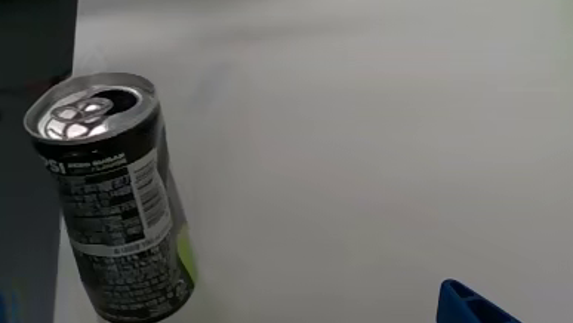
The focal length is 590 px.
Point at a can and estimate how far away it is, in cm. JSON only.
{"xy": [119, 203], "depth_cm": 22.0}
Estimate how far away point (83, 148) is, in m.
0.205
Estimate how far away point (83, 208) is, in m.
0.220
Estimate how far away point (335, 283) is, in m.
0.268
